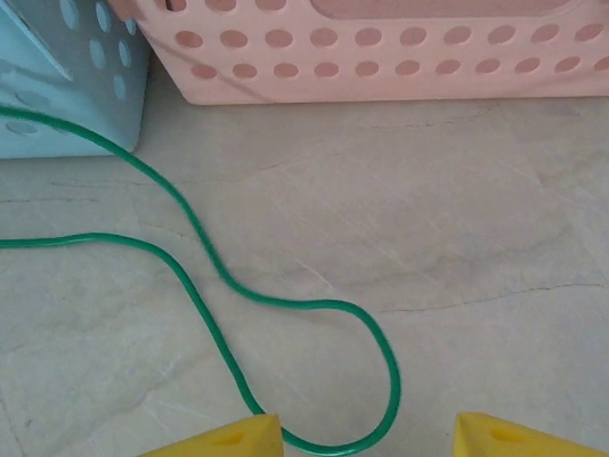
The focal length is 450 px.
Direction to move the gripper sideways, toward the blue basket at column 72, row 60: left.
To reach the blue basket at column 72, row 60, the pink basket at column 229, row 47 would have to move horizontally in the image, toward the left.
